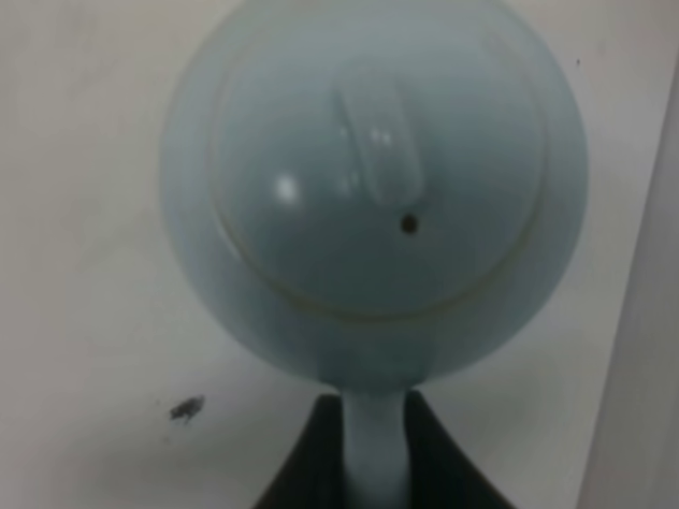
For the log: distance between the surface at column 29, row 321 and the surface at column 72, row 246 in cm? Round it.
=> 2 cm
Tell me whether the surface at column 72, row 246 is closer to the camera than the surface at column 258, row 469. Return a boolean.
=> True
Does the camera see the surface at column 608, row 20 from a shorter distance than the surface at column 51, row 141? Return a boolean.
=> False
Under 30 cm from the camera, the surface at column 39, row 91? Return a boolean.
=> True
